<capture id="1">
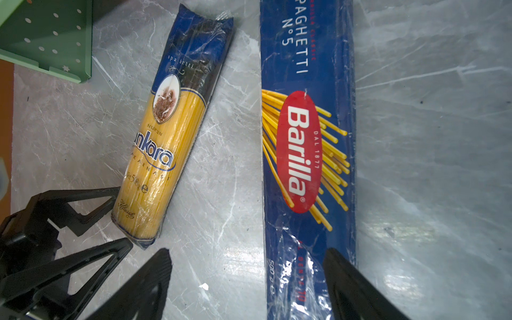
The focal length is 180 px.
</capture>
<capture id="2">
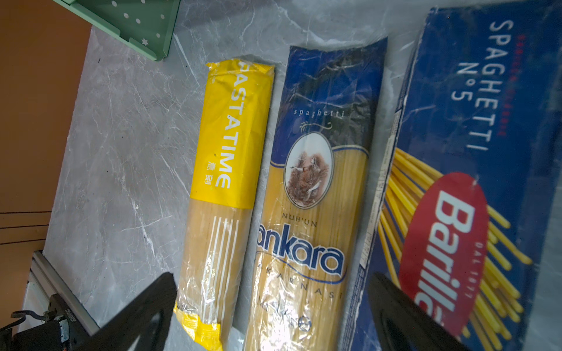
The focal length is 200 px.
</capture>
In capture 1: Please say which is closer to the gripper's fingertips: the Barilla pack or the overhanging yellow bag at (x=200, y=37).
the Barilla pack
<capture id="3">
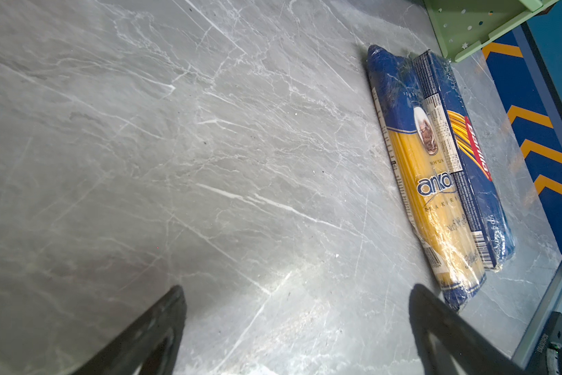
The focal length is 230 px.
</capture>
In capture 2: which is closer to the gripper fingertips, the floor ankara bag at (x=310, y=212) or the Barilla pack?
the floor ankara bag
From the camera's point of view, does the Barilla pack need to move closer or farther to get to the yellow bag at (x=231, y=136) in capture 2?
farther
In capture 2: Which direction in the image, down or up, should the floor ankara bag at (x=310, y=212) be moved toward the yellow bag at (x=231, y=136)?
up
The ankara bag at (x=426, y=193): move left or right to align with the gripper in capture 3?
left
